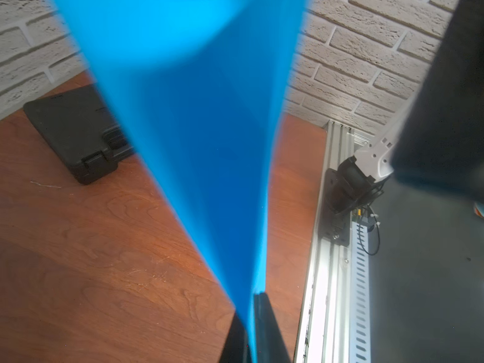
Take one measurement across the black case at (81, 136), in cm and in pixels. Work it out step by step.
Actual size ≈ 19.4 cm
Endpoints: (56, 94), (105, 175)
Size in pixels = √((105 − 56)² + (175 − 94)²) = 95 px
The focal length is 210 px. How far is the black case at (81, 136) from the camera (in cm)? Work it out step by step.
Depth = focal length × actual size ÷ size in pixels = 210 × 19.4 ÷ 95 = 42.9 cm
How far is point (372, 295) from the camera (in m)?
0.433
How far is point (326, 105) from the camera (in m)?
0.677
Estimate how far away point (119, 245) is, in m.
0.365
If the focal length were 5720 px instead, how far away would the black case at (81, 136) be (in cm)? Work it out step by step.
Depth = focal length × actual size ÷ size in pixels = 5720 × 19.4 ÷ 95 = 1168.1 cm
